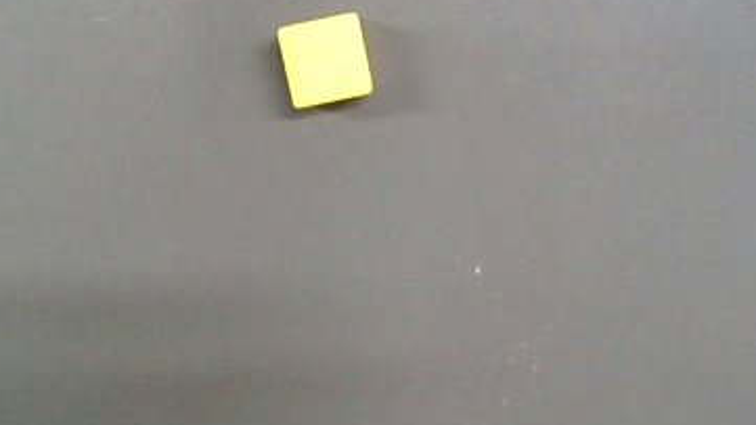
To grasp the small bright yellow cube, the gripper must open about 1.9 inches.
